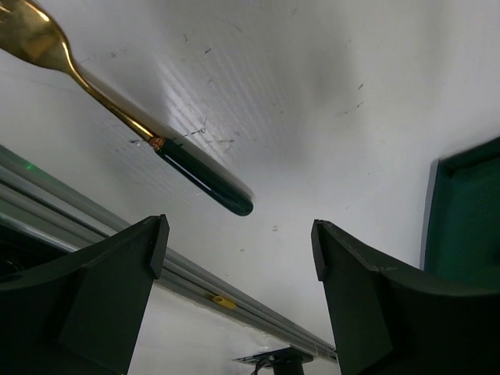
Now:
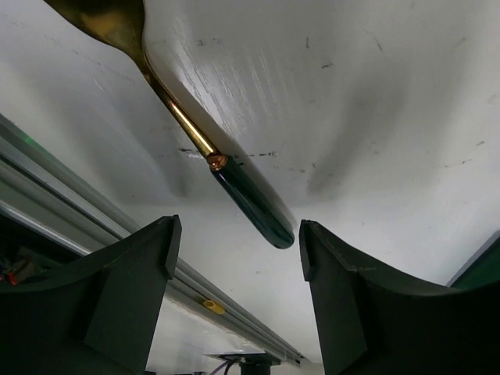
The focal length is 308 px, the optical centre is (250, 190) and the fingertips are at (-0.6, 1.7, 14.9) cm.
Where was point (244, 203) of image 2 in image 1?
[193, 176]
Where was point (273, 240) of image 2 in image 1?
[233, 208]
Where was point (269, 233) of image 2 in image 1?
[226, 201]
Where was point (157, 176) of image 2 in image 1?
[121, 169]
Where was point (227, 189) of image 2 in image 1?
[176, 167]
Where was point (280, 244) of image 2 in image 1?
[241, 212]
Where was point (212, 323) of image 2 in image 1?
[223, 316]
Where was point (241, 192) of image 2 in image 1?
[187, 167]
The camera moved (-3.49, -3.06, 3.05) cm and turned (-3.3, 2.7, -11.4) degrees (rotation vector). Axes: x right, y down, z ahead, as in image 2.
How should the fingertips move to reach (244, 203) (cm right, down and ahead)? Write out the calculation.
Same point in image 1: (193, 176)
Lens distortion: small
Without the rotation = (193, 176) rotated by (3.3, -2.7, 11.4) degrees = (183, 145)
Disparity in x = 183 - 244 = -61 px
Pixels from centre = 183 - 250 = -67 px
Depth = (focal length × move right - pixels from centre × move ahead) / disparity = (308 × (-3.49) - (-67) × 3.05) / (-61) = (-1074.92 - (-204.35)) / (-61) = -870.57 / (-61) = 14.3 cm
Right of the camera = (x - centre x) × depth / focal length = (244 - 250) × 14.3 / 308 = -0.3 cm
Down from the camera = (y - centre y) × depth / focal length = (203 - 190) × 14.3 / 308 = 0.6 cm
From the fingertips = (right, down, depth) - fingertips = (-0.3, 0.6, 14.3) - (-0.6, 1.7, 14.9) = (0.3, -1.1, -0.6) cm
Would the fingertips close on that exact spot? maybe
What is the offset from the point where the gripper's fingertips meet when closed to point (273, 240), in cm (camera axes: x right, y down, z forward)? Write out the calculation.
Same point in image 1: (233, 208)
Lens distortion: small
Without the rotation = (233, 208) rotated by (3.3, -2.7, 11.4) degrees = (217, 185)
Disparity in x = 217 - 273 = -56 px
Pixels from centre = 217 - 250 = -33 px
Depth = (focal length × move right - pixels from centre × move ahead) / disparity = (308 × (-3.49) - (-33) × 3.05) / (-56) = (-1074.92 - (-100.65)) / (-56) = -974.27 / (-56) = 17.4 cm
Right of the camera = (x - centre x) × depth / focal length = (273 - 250) × 17.4 / 308 = 1.3 cm
Down from the camera = (y - centre y) × depth / focal length = (240 - 190) × 17.4 / 308 = 2.8 cm
From the fingertips = (right, down, depth) - fingertips = (1.3, 2.8, 17.4) - (-0.6, 1.7, 14.9) = (1.9, 1.1, 2.5) cm
Would the fingertips close on that exact spot? no
